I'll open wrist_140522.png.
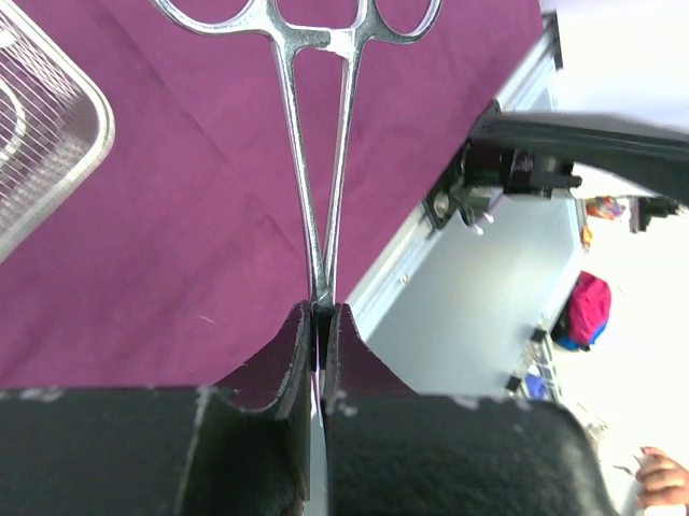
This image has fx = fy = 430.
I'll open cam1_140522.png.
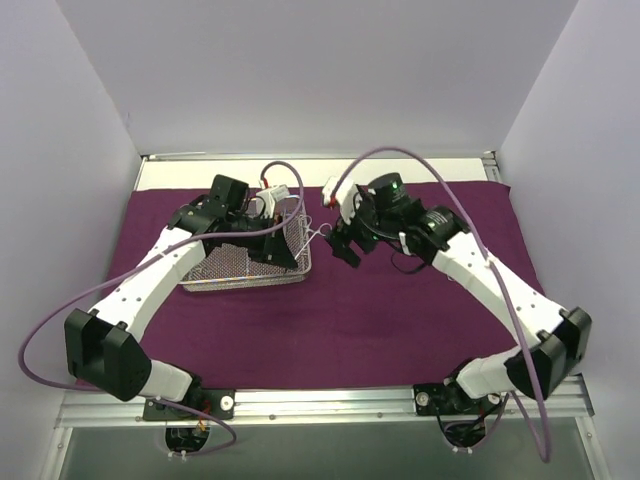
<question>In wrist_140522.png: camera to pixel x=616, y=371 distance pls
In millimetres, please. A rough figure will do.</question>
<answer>1411 millimeters</answer>
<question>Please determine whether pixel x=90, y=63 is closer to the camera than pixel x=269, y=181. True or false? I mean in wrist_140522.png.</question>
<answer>true</answer>
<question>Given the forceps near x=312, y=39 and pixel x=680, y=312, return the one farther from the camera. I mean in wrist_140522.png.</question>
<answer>pixel x=680, y=312</answer>
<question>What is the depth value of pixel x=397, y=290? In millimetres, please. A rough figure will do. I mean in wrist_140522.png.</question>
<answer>521 millimeters</answer>
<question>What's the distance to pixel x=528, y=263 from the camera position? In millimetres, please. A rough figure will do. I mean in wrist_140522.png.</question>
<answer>780 millimeters</answer>
